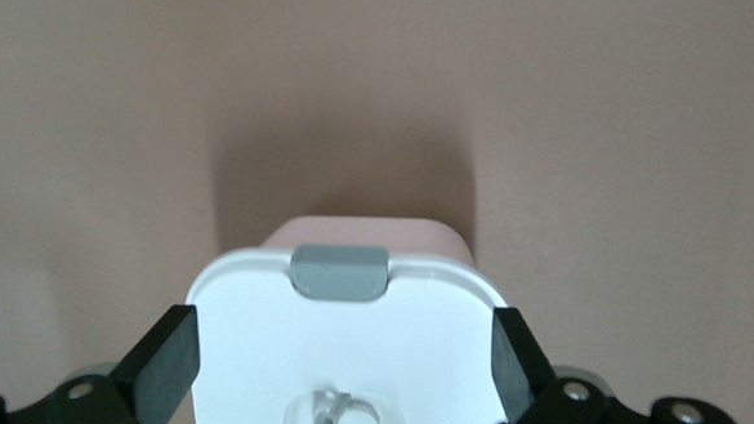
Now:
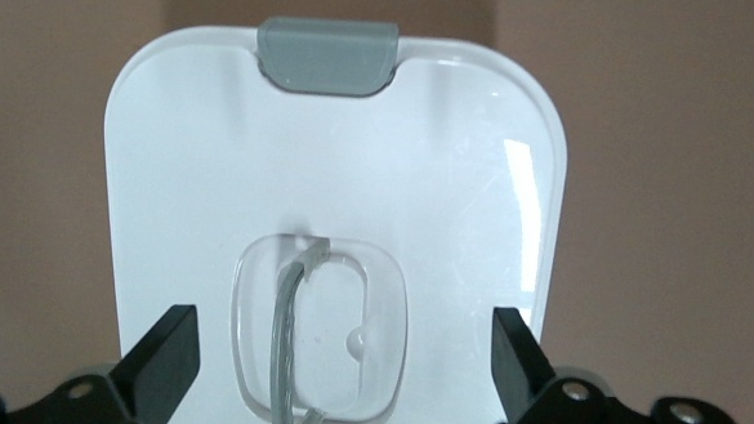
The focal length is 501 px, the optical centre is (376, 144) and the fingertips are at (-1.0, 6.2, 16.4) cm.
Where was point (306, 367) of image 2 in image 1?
out of view
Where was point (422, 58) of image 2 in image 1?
[406, 276]
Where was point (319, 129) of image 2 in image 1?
[337, 322]
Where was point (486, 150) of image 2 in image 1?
[457, 334]
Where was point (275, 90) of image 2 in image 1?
[304, 298]
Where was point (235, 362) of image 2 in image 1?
out of view
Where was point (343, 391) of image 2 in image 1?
out of view
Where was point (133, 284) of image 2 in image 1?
out of view
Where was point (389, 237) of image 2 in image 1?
[393, 391]
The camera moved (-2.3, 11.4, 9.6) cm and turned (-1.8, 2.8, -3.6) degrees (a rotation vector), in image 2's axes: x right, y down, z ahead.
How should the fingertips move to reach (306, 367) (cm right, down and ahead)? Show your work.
In image 1: out of view, so can't triangulate
Depth ≈ 28.2 cm
Right of the camera = (x - centre x) · depth / focal length = (306 - 376) · 28.2 / 501 = -3.9 cm
Down from the camera = (y - centre y) · depth / focal length = (367 - 144) · 28.2 / 501 = 12.6 cm
Offset = (right, down, depth) - fingertips = (-3.9, 12.6, 28.2) - (-1.0, 6.2, 16.4) = (-2.9, 6.4, 11.8) cm
Between the fingers? no
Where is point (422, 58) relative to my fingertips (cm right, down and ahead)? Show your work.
In image 1: (406, 276)
Lens distortion: small
Corrected for the turn = (406, 276) rotated by (1.8, -2.8, 3.6) degrees = (374, 260)
Shift in y = 260 - 58 = 202 px
Pixels from centre = 260 - 144 = 116 px
Depth = (focal length · move down - pixels from centre · move ahead) / shift = (501 · 11.4 - 116 · 9.6) / 202 = (5711.4 - 1113.6) / 202 = 4597.8 / 202 = 22.8 cm
Right of the camera = (x - centre x) · depth / focal length = (422 - 376) · 22.8 / 501 = 2.1 cm
Down from the camera = (y - centre y) · depth / focal length = (58 - 144) · 22.8 / 501 = -3.9 cm
Offset = (right, down, depth) - fingertips = (2.1, -3.9, 22.8) - (-1.0, 6.2, 16.4) = (3.1, -10.1, 6.4) cm
Between the fingers? no
